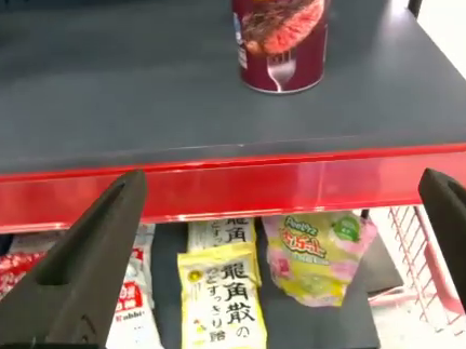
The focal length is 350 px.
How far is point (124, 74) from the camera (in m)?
0.332
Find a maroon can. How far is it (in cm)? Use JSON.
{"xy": [280, 25], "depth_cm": 26.4}
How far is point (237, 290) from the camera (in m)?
0.573
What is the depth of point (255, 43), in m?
0.274
